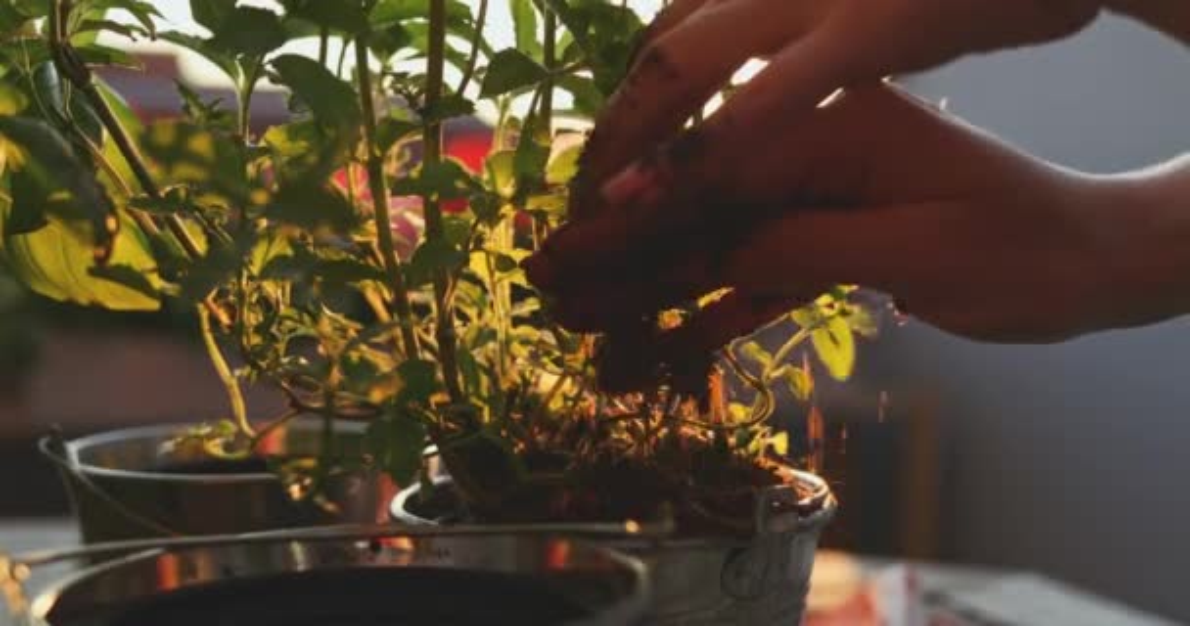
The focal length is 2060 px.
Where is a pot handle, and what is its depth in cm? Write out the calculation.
Position in the image: (85, 482)
Opposite edges: (38, 441), (181, 535)
Apparent size = sqrt((181 - 38)^2 + (535 - 441)^2) = 171 px
Actual size: about 5.5 cm
Distance = focal length * actual size / apparent size = 2060 * 5.5 / 171 = 66.3 cm
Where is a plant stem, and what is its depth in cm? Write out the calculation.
Position in the image: (382, 204)
Opposite edges: (359, 40), (410, 357)
Apparent size = sqrt((410 - 359)^2 + (357 - 40)^2) = 321 px
Actual size: about 8.7 cm
Distance = focal length * actual size / apparent size = 2060 * 8.7 / 321 = 55.8 cm
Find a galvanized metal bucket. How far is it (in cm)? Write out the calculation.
Position in the image: (204, 488)
Opposite edges: (63, 480), (392, 488)
Apparent size = sqrt((392 - 63)^2 + (488 - 480)^2) = 329 px
Actual size: about 10.4 cm
Distance = focal length * actual size / apparent size = 2060 * 10.4 / 329 = 65.1 cm
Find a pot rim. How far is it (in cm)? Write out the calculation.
Position in the image: (801, 525)
Opposite edges: (390, 513), (836, 509)
Apparent size = sqrt((836 - 390)^2 + (513 - 509)^2) = 446 px
Actual size: about 12.1 cm
Distance = focal length * actual size / apparent size = 2060 * 12.1 / 446 = 55.9 cm
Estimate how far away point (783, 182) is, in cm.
48.8
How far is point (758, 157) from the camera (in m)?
0.480
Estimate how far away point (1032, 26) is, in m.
0.488
